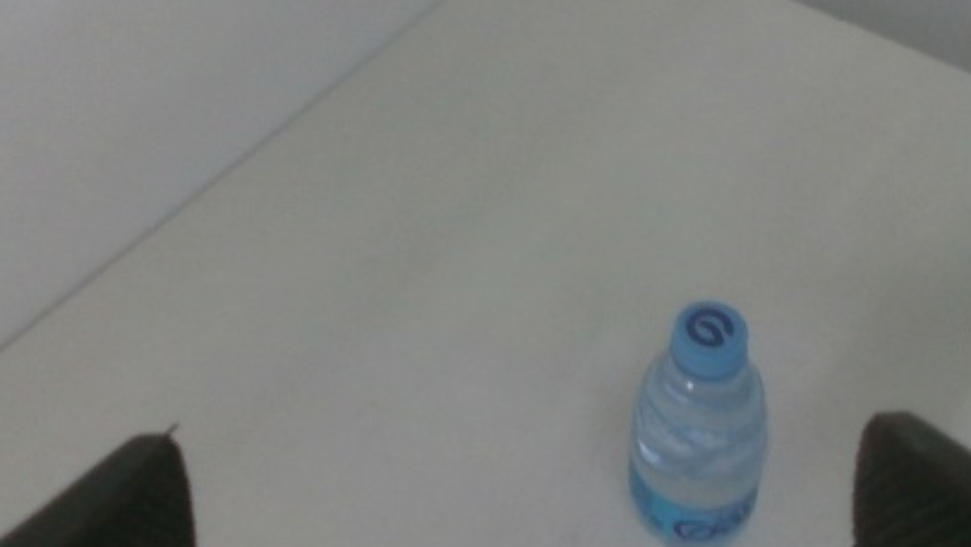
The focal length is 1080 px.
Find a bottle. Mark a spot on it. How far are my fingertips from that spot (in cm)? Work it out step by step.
Where the fingertips would meet: pixel (532, 492), depth ~ 11.9 cm
Bottle: pixel (703, 421), depth ~ 48.6 cm
Forward = object depth - fingertip depth = 48.6 - 11.9 = 36.7 cm
Right of the fingertips ~ 8.8 cm
Down from the fingertips ~ 5.7 cm
Distance = sqrt(forward**2 + right**2 + down**2) = sqrt(36.7**2 + 8.8**2 + 5.7**2) = 38.2 cm
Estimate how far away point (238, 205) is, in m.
0.75
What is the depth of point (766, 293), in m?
0.67
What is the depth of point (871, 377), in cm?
62.3
